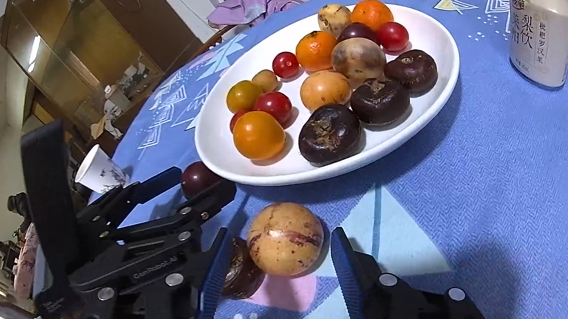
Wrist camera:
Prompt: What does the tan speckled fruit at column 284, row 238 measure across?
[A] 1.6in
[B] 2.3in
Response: A

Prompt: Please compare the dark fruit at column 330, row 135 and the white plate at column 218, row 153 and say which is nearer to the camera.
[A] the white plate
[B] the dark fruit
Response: B

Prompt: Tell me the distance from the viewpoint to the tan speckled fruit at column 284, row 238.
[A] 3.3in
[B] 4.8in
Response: B

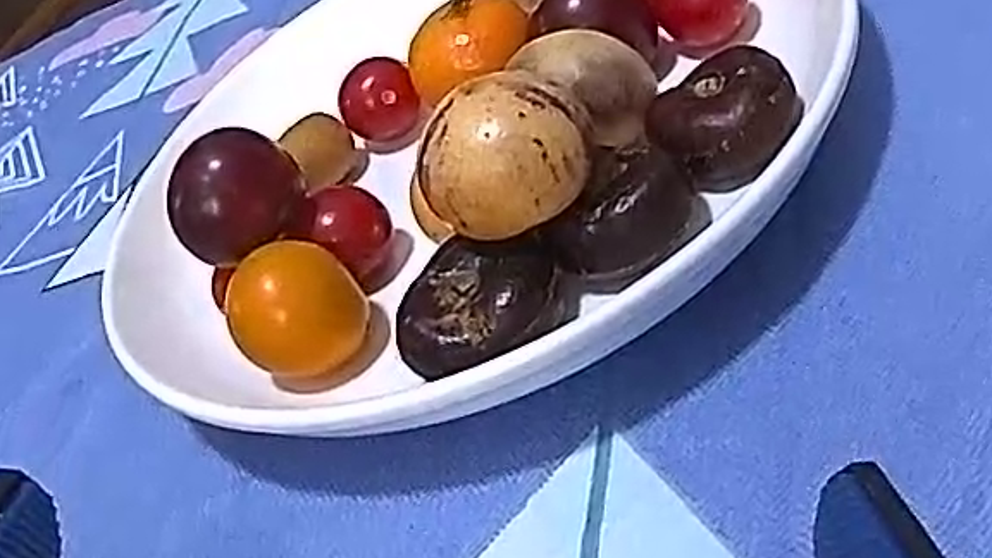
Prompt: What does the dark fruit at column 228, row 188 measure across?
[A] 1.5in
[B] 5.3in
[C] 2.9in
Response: A

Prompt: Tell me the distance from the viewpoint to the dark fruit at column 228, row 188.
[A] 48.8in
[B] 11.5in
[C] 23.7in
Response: B

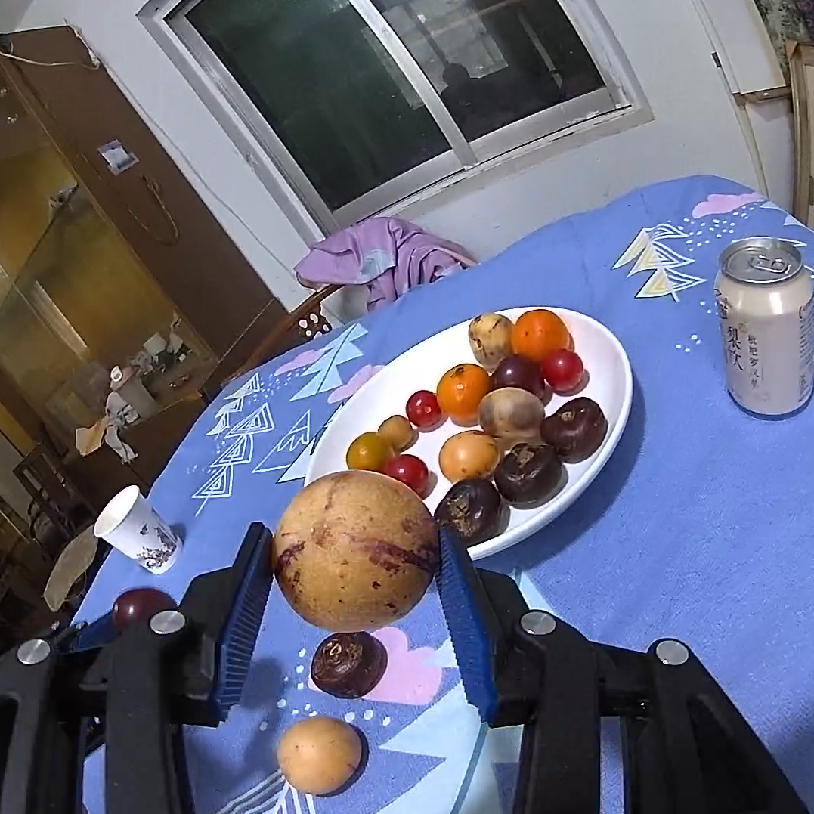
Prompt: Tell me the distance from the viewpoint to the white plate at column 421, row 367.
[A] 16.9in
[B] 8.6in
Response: A

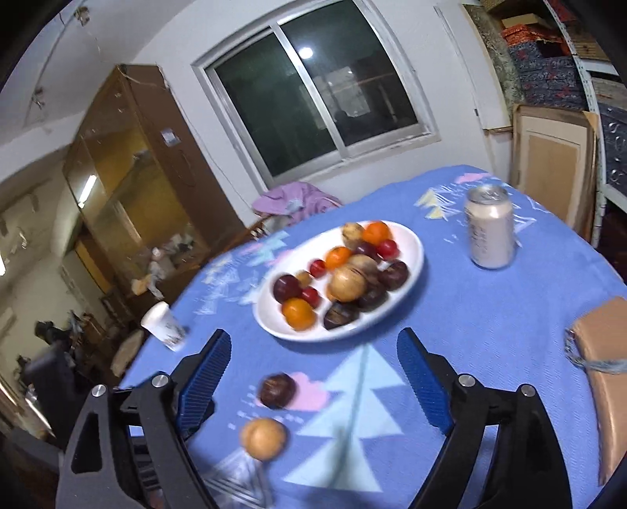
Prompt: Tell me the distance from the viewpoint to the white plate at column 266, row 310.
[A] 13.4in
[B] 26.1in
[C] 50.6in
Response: A

